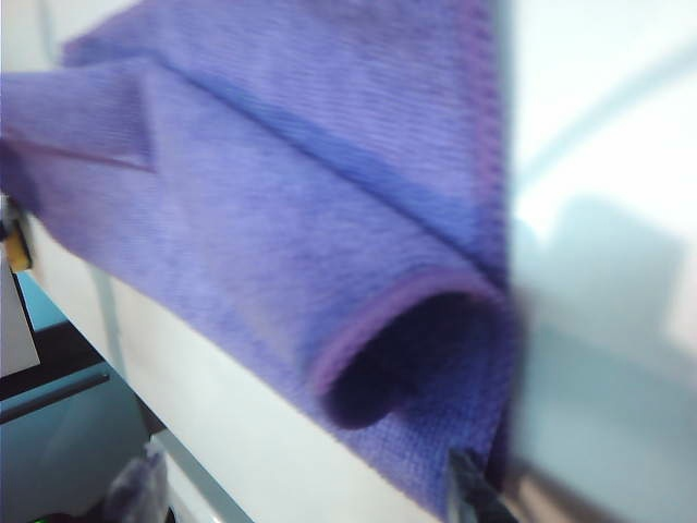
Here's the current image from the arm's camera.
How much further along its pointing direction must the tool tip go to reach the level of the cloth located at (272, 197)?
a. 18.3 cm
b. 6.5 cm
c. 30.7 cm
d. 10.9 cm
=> b
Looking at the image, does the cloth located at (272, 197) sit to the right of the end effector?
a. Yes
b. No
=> b
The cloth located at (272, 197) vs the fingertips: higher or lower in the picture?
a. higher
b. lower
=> a
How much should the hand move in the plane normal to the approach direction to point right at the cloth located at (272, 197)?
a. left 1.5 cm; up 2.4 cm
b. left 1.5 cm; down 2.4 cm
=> a
